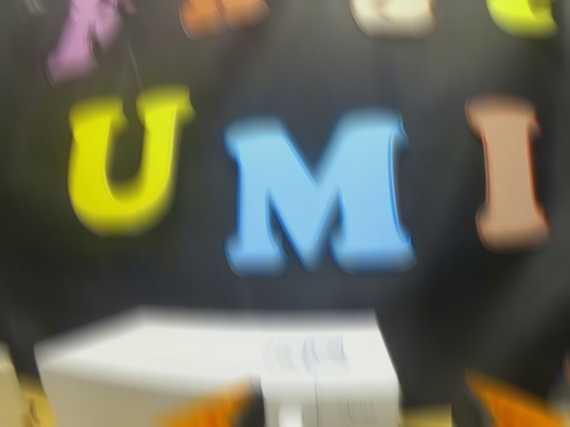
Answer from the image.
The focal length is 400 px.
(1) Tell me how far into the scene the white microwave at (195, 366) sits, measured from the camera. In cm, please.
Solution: Roughly 37.0 cm.
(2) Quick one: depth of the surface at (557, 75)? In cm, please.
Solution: Roughly 64.0 cm.
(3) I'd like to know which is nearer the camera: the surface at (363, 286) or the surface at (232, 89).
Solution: The surface at (363, 286).
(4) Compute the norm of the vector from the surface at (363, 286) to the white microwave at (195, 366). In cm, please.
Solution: Roughly 40.1 cm.
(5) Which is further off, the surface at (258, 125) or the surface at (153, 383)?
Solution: The surface at (258, 125).
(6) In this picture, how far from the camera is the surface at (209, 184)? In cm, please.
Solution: Roughly 78.1 cm.
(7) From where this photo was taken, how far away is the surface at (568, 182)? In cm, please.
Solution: Roughly 61.1 cm.
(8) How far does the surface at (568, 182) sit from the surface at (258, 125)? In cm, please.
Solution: Roughly 61.6 cm.
